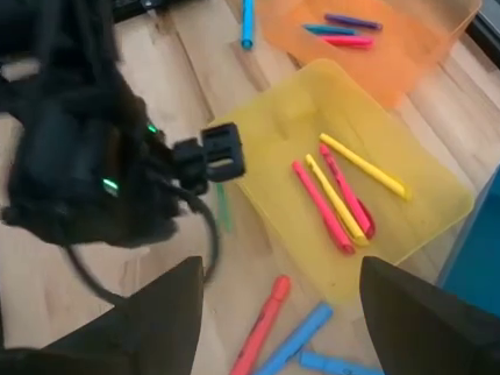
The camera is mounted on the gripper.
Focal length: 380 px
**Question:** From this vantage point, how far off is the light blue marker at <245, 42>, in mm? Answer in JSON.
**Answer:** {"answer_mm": 572}

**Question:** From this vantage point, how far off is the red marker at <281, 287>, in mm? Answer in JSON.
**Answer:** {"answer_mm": 419}

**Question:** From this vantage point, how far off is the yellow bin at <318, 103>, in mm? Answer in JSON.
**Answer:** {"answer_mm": 522}

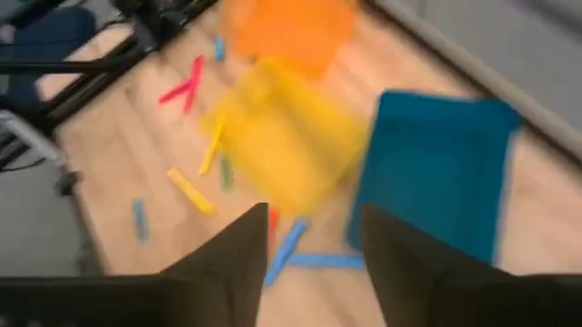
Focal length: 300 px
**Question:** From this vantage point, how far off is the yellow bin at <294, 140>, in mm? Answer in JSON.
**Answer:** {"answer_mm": 545}

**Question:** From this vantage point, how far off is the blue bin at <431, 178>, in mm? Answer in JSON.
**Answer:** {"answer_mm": 468}

